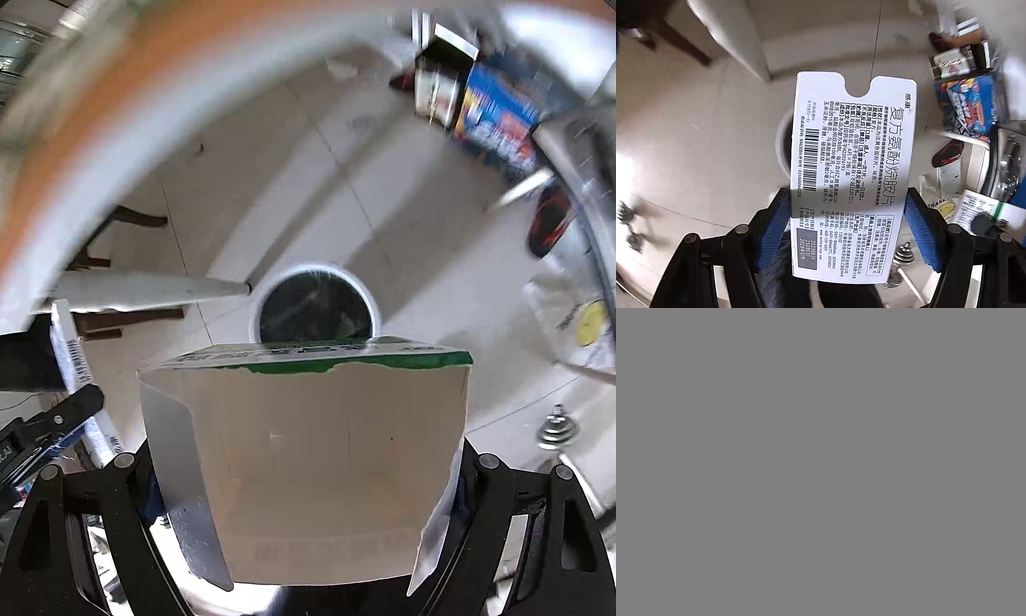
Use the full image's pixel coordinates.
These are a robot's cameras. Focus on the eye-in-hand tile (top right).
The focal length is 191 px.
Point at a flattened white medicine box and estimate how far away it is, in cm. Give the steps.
Location: (850, 165)
Edges: (790, 173), (907, 184)
Apparent size = √((907 − 790)² + (184 − 173)²) = 118 px
Actual size ≈ 7.3 cm
Distance = focal length × actual size / apparent size = 191 × 7.3 / 118 = 11.8 cm
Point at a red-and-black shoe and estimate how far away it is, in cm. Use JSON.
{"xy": [947, 154], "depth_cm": 85.6}
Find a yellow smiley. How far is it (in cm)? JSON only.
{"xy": [948, 210], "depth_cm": 79.7}
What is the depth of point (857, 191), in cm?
11.2
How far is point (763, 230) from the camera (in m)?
0.071
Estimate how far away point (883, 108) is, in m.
0.110
